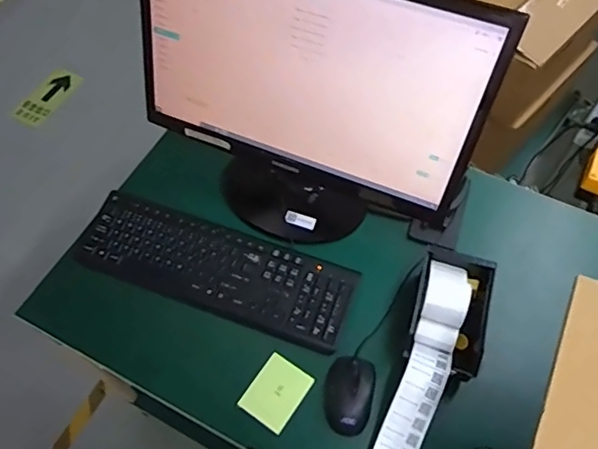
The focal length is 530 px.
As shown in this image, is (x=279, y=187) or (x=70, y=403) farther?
(x=70, y=403)

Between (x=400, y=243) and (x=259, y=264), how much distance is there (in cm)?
24.0

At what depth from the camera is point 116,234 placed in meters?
0.89

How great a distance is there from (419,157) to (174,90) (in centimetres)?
39.5

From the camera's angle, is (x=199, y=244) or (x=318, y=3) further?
(x=199, y=244)

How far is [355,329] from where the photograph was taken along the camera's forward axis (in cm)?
80.9

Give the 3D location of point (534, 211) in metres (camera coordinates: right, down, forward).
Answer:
(0.418, -0.022, 0.947)

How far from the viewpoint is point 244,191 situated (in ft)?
3.24

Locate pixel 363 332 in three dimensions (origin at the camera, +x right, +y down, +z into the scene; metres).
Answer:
(0.098, 0.164, 0.815)

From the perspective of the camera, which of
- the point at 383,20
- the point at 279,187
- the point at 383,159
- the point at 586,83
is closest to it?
the point at 383,20

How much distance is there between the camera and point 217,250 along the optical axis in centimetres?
86.2

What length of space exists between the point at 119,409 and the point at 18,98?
162.4 cm

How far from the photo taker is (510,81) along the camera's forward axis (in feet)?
4.50

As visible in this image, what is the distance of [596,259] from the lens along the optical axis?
89.5cm

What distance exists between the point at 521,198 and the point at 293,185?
0.41 meters

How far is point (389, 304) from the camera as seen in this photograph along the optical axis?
0.84 metres

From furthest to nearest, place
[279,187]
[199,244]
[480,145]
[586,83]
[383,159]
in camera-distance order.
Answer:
[586,83]
[480,145]
[279,187]
[199,244]
[383,159]

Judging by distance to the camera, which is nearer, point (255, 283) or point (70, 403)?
point (255, 283)

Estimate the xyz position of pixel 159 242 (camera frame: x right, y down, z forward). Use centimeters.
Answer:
(-22.9, 3.0, 87.8)

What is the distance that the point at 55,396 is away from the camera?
1.54 meters

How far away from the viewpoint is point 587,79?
2.20m

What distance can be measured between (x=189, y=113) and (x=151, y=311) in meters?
0.32

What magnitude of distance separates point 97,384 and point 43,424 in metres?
0.18
